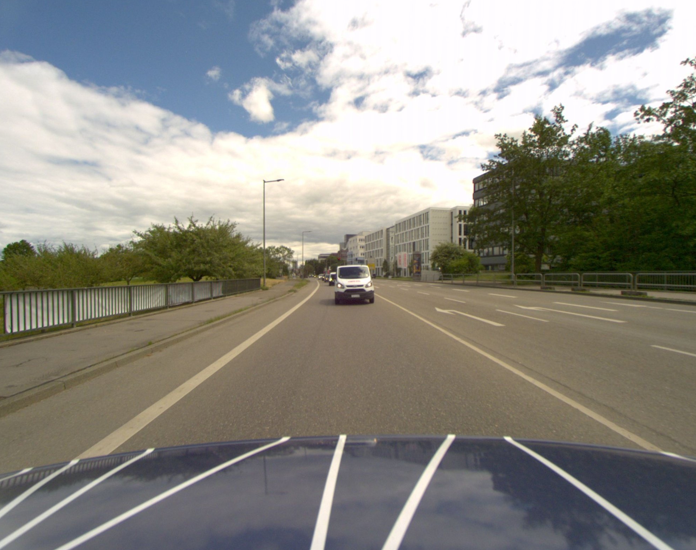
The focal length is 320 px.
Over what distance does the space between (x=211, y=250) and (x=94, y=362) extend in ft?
64.2

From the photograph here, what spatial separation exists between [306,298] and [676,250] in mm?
24342

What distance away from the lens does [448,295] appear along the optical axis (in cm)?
2065

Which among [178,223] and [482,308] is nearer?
[482,308]

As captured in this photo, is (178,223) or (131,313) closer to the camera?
(131,313)

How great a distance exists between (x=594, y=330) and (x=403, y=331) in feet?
15.8

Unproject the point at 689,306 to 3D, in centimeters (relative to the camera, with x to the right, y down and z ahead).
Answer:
(1225, 112, 1170)

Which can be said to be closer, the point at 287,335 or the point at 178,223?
the point at 287,335

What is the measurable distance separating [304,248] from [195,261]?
42.6 metres

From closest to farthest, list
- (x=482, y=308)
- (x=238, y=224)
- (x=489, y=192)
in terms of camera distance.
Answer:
(x=482, y=308) < (x=489, y=192) < (x=238, y=224)

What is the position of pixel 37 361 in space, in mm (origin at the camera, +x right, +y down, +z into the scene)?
(-5650, 1577, 5752)

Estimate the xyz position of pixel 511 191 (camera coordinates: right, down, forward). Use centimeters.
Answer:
(1562, -800, 3098)

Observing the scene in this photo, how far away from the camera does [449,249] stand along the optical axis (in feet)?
156

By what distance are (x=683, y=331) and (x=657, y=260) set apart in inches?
715

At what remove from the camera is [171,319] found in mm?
10890

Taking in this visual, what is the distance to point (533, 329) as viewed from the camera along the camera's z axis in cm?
871

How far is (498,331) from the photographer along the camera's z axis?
853cm

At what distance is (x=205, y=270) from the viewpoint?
22920mm

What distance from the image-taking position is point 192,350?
7.14m

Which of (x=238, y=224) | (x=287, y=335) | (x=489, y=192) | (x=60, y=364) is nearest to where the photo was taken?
(x=60, y=364)

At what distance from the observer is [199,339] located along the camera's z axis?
331 inches

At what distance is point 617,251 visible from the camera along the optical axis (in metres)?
22.9

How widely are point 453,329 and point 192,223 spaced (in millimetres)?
23976
